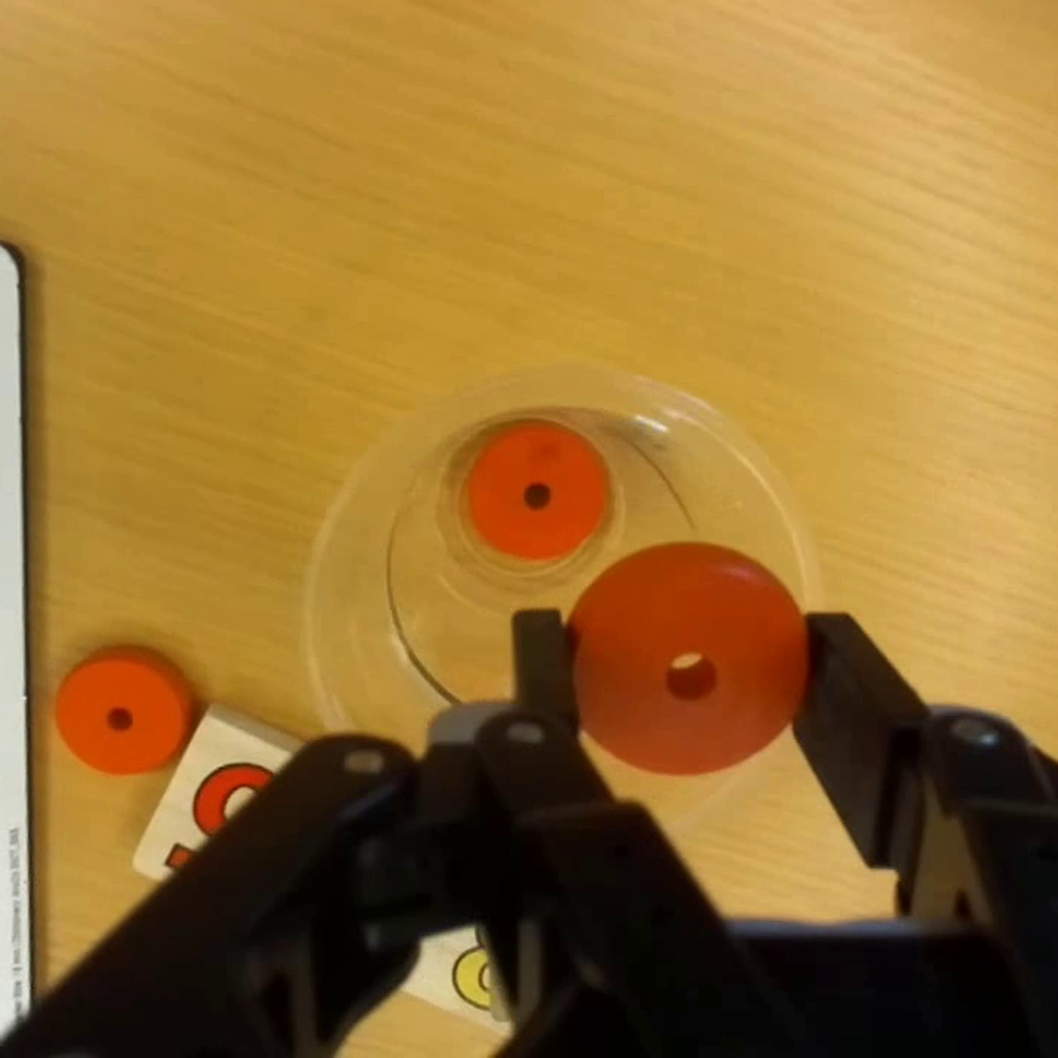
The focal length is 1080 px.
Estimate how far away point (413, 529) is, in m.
0.302
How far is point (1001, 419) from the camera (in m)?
0.298
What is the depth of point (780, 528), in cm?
30.5
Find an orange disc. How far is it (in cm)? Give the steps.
Position in the image: (685, 618)
Opposite edges: (679, 544), (701, 773)
Apparent size = sqrt((701 - 679)^2 + (773 - 544)^2) = 230 px
Real size: about 3.5 cm
Depth = focal length * real size / apparent size = 1080 * 3.5 / 230 = 16.4 cm
